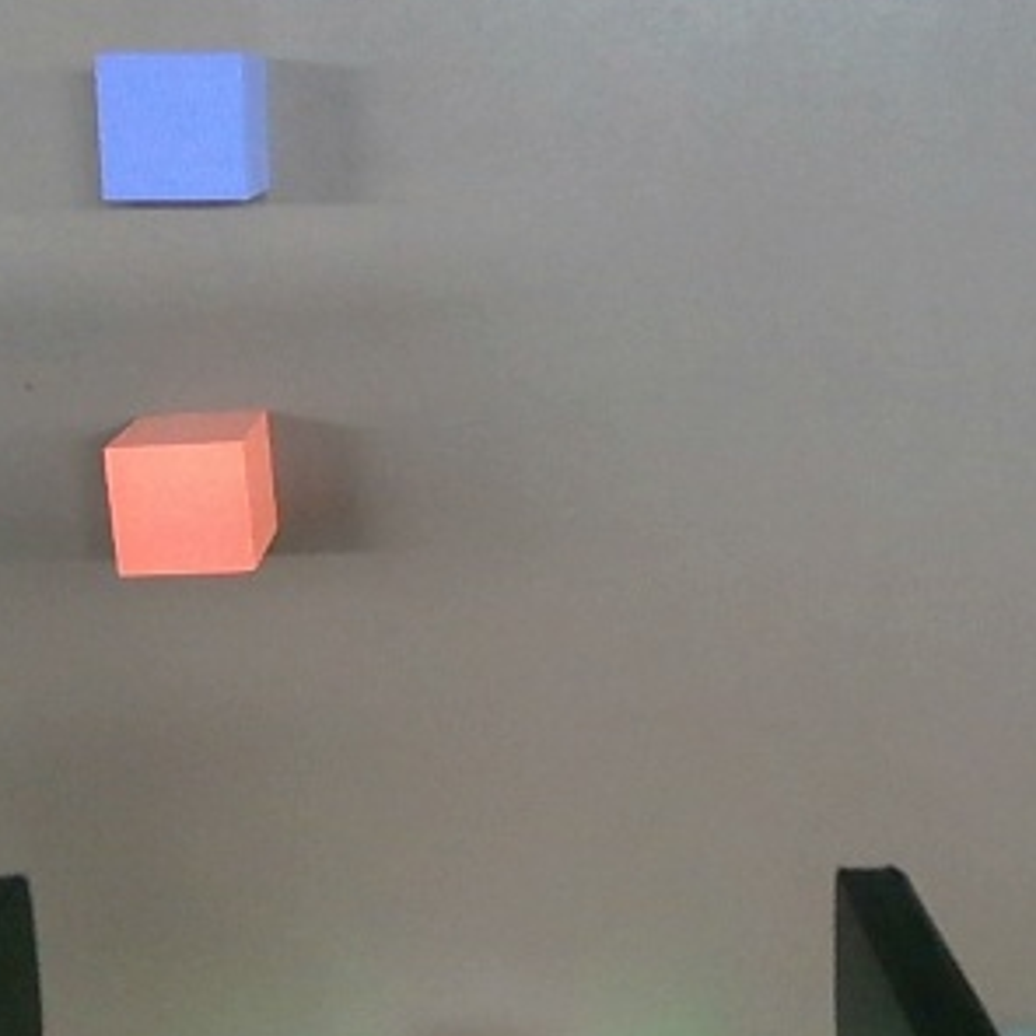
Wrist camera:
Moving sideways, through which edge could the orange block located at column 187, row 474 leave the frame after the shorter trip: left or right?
Left.
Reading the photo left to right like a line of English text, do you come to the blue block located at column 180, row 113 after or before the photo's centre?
Before.
